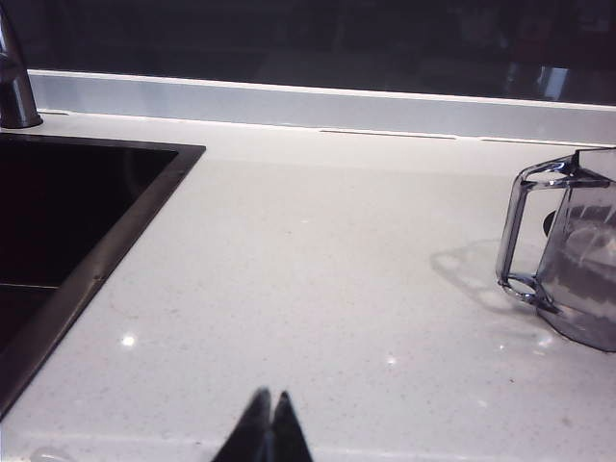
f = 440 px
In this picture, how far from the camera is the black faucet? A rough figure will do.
60 cm.
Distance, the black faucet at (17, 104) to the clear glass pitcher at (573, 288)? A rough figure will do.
69 cm.
